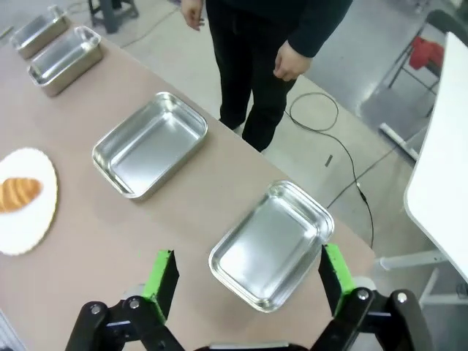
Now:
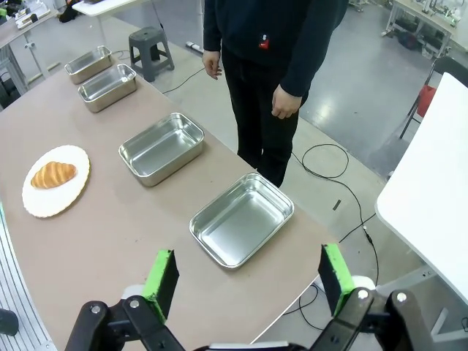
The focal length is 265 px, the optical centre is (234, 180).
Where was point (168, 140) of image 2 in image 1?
[154, 128]
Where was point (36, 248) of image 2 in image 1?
[18, 294]
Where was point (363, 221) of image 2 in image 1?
[356, 178]
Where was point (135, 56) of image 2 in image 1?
[94, 7]
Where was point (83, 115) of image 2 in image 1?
[38, 102]
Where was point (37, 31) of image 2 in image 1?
out of view
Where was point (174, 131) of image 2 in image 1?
[161, 116]
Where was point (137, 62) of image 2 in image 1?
[97, 13]
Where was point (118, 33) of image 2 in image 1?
out of view
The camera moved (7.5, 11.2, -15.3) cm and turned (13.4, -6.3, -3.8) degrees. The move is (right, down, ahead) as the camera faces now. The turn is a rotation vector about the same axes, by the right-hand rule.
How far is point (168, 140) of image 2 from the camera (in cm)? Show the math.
In image 1: (154, 128)
Lens distortion: small
Corrected for the turn = (154, 128) rotated by (-13.4, 6.3, 3.8) degrees = (188, 187)
Shift in y = 187 - 140 = 47 px
Pixels from centre = 187 - 180 = 7 px
Depth = (focal length * move down - pixels from centre * move ahead) / shift = (265 * 11.2 - 7 * (-15.3)) / 47 = (2968 - (-107.1)) / 47 = 3075.1 / 47 = 65.4 cm
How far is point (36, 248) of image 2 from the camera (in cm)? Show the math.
In image 1: (18, 294)
Lens distortion: too large to triangulate
Estimated depth ≈ 48.7 cm
